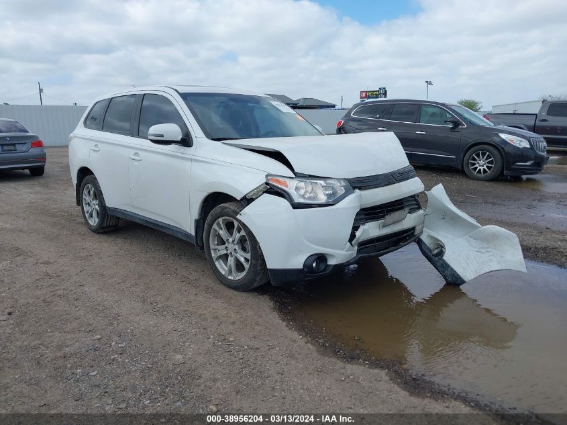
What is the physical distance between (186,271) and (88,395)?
2.10 metres

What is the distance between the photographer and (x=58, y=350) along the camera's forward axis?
3248 millimetres

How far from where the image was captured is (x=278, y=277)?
3.77 m

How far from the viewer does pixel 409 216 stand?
13.8 feet

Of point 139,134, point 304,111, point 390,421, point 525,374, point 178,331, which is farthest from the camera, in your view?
point 304,111

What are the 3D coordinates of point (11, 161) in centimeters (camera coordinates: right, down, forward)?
(-637, -119, 1084)

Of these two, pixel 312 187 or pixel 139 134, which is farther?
pixel 139 134

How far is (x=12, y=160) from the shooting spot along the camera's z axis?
35.6ft

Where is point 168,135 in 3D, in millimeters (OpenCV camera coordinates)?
(-1079, -719, 4359)

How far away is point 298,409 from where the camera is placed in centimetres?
263

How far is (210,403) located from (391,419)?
40.4 inches

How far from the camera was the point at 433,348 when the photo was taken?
331 centimetres

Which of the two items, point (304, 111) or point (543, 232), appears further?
point (304, 111)

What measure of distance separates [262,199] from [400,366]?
1.63m

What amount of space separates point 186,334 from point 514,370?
2.29 metres

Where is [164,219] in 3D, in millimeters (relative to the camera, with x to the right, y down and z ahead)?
(-1262, 78, 4898)

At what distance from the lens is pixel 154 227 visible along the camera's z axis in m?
5.11

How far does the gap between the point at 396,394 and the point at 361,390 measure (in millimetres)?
209

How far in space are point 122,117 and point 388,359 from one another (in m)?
4.20

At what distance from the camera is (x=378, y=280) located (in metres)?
4.58

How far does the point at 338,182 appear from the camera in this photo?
370 centimetres

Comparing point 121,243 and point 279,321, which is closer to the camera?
point 279,321

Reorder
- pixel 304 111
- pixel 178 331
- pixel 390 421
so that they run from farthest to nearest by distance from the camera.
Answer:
pixel 304 111
pixel 178 331
pixel 390 421
